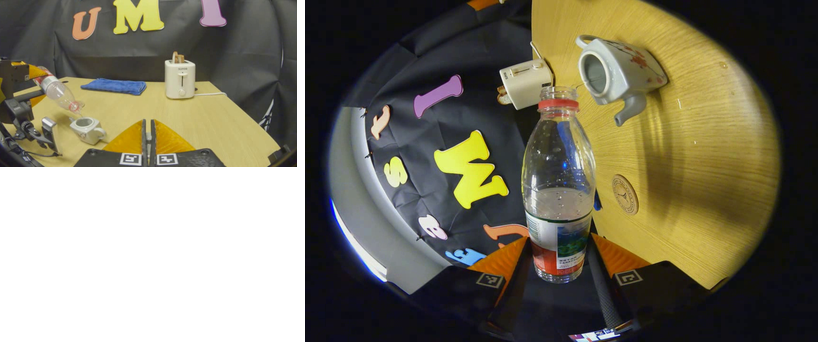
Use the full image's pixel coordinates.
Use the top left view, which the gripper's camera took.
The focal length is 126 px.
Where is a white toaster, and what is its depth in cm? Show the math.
Position in the image: (180, 78)
Endpoints: (164, 79), (195, 79)
Size in pixels = 195 − 164 = 31 px
True size ≈ 13.2 cm
Depth = focal length × true size / size in pixels = 126 × 13.2 / 31 = 53.7 cm
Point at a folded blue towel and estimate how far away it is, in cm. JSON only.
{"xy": [113, 86], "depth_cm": 68.5}
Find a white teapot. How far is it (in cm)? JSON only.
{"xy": [87, 129], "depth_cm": 22.4}
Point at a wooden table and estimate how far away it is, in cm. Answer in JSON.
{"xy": [209, 125], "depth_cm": 31.3}
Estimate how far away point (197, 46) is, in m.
0.705
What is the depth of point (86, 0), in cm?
93.6
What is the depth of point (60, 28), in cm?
107.7
